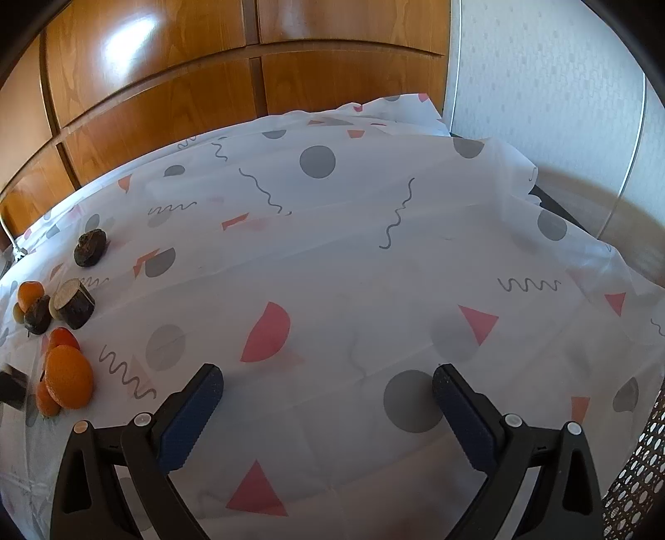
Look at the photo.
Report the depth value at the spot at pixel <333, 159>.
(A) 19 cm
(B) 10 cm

A

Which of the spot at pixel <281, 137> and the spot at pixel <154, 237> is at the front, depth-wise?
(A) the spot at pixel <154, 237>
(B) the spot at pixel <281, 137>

A

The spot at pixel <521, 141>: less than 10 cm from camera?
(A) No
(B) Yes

A

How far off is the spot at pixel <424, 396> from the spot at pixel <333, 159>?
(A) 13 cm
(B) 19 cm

B

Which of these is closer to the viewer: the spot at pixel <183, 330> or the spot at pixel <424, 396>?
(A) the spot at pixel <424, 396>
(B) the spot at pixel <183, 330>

A

